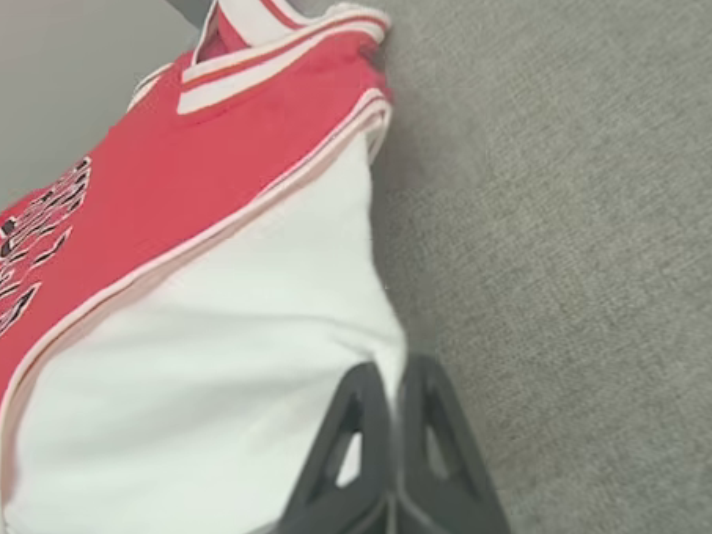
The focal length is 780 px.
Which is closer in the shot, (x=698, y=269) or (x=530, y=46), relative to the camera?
(x=698, y=269)

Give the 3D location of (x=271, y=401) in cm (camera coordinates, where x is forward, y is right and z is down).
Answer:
(15.3, -1.7, 2.7)

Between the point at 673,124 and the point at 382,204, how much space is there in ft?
0.271

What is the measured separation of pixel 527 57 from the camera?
218 millimetres

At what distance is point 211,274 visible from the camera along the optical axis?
17.5 centimetres

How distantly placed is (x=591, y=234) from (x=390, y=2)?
0.470 ft

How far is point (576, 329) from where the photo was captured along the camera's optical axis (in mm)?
164

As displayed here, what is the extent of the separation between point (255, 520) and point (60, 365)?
0.071m

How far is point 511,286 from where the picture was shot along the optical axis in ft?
0.591

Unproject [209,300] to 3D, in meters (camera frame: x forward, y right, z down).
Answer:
(0.171, -0.032, 0.008)

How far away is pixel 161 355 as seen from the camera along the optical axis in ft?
0.562

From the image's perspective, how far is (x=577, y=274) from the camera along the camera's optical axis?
171 mm

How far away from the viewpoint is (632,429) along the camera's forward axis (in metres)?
0.146

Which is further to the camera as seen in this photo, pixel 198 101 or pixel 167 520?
pixel 198 101

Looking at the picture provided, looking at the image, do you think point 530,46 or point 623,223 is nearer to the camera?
point 623,223

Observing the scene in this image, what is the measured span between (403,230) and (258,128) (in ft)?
0.156

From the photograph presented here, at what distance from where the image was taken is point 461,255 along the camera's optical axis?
0.638 feet

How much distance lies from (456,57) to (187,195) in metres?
0.093

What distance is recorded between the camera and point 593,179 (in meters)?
0.181

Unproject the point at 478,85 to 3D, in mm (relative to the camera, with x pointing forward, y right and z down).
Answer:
(225, 35, -52)

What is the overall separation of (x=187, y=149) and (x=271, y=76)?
3.2 centimetres
